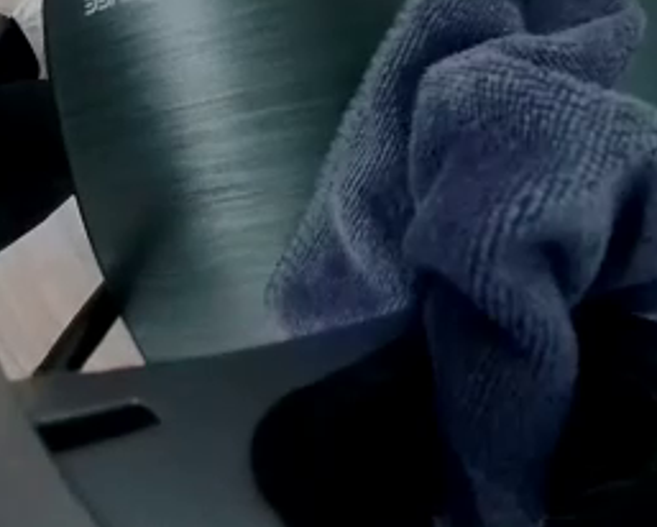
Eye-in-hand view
How do the black router at (193, 147) and the blue-grey cloth at (512, 147) compare, which is closer to the camera? Reply in plain English.
Answer: From the camera's viewpoint, the closer of the black router at (193, 147) and the blue-grey cloth at (512, 147) is the blue-grey cloth.
Range to the point at (614, 11) in centimetres? Reply in plain English.
Answer: The estimated depth of the point at (614, 11) from the camera is 6.6 centimeters.
the point at (198, 111) vs the point at (540, 205), which is further away
Reply in plain English.
Answer: Of the point at (198, 111) and the point at (540, 205), the more remote from the camera is the point at (198, 111).
What's the depth of the point at (463, 108) in this frame in centimetres? Reply in plain English.
Answer: The estimated depth of the point at (463, 108) from the camera is 8.0 centimeters.
Say which is nearer to the lens: the point at (203, 11) or the point at (190, 218). Reply in plain English.
Answer: Between the point at (203, 11) and the point at (190, 218), the one that comes first in depth is the point at (203, 11).
The point at (492, 147) is how far from the camera in centimetres? Reply in plain English.
Answer: Relative to the camera, the point at (492, 147) sits at a depth of 7.8 centimeters.
What is the true 3D distance from the point at (198, 111) to the blue-grey cloth at (512, 147) in centimetres? Reply in plain English.
Answer: Going straight from the point at (198, 111) to the blue-grey cloth at (512, 147) covers 8.3 centimeters.
distance the point at (190, 218) and the black router at (193, 147)
[centimetres] Reply in plain English.
Answer: The Euclidean distance from the point at (190, 218) to the black router at (193, 147) measures 2.2 centimeters.
